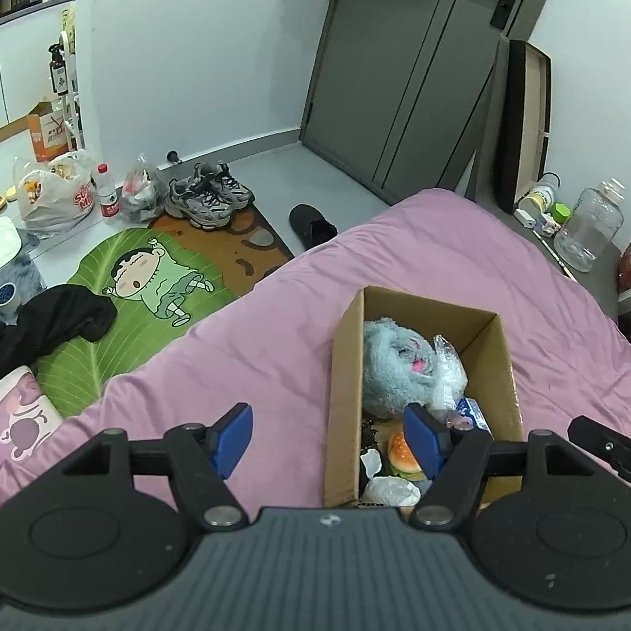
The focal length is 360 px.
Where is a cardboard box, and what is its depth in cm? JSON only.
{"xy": [474, 331], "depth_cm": 36.1}
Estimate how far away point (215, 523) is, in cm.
5.7
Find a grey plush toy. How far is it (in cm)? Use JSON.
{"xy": [399, 360], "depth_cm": 31.3}
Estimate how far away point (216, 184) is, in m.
1.039
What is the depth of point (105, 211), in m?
0.951
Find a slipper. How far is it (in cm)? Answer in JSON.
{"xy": [312, 228], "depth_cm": 110.5}
